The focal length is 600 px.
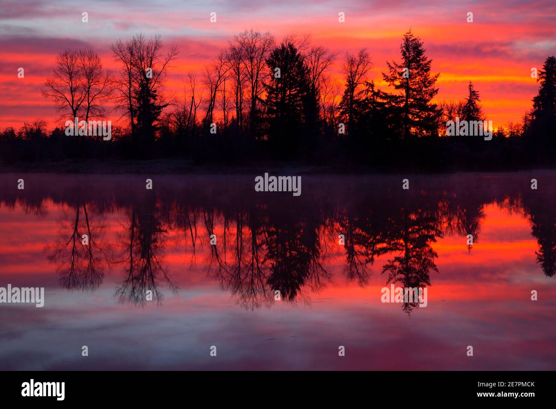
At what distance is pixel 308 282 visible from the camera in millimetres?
9469

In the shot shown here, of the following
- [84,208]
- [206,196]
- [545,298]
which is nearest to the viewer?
[545,298]

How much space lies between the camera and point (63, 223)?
17.8 meters

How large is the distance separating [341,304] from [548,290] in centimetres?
317

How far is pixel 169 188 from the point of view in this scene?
34.8 meters

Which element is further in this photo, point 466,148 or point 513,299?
point 466,148

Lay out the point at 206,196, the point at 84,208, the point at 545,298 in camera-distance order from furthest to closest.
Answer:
the point at 206,196
the point at 84,208
the point at 545,298

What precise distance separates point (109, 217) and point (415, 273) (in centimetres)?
1169

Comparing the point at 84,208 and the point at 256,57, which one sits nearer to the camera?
the point at 84,208

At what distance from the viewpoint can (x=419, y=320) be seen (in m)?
7.34

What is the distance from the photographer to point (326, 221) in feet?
56.3

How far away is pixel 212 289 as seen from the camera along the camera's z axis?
358 inches

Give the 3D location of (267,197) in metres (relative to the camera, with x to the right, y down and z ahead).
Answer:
(-0.49, -0.34, 27.02)

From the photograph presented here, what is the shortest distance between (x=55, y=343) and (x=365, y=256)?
6.65 m

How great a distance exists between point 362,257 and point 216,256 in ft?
9.54

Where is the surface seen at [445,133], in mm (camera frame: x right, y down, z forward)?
(15699, -6620, 55719)

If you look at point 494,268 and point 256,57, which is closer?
point 494,268

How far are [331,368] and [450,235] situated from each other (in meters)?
9.48

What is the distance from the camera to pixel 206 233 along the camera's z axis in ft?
49.6

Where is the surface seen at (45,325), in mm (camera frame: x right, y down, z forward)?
(-2832, 1475, 7273)

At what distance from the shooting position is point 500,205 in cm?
2252

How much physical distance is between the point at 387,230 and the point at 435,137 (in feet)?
130
